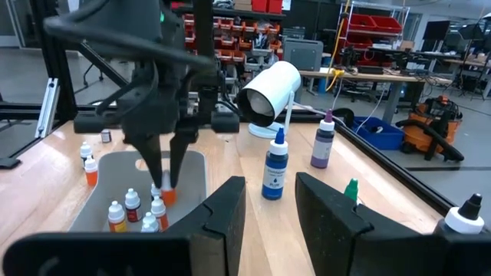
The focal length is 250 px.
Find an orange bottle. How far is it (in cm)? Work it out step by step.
Position in the image: (90, 164)
Opposite edges: (91, 156), (91, 185)
Span in pixels = 185 - 156 = 29 px
True span ≈ 4.4 cm
Distance = focal length × true span / span in pixels = 250 × 4.4 / 29 = 37.9 cm
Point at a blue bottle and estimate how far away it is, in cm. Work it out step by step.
Position in the image: (277, 154)
Opposite edges: (266, 162), (286, 165)
Span in pixels = √((286 - 266)² + (165 - 162)²) = 20 px
True span ≈ 3.0 cm
Distance = focal length × true span / span in pixels = 250 × 3.0 / 20 = 37.5 cm
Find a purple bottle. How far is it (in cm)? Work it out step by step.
Position in the image: (324, 136)
Opposite edges: (317, 167), (330, 110)
Span in pixels = √((330 - 317)² + (167 - 110)²) = 58 px
True span ≈ 11.2 cm
Distance = focal length × true span / span in pixels = 250 × 11.2 / 58 = 48.3 cm
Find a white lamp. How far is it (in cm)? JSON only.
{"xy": [266, 94], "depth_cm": 51.7}
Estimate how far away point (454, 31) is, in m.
3.762
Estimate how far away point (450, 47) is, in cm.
371.3
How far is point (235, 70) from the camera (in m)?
2.072
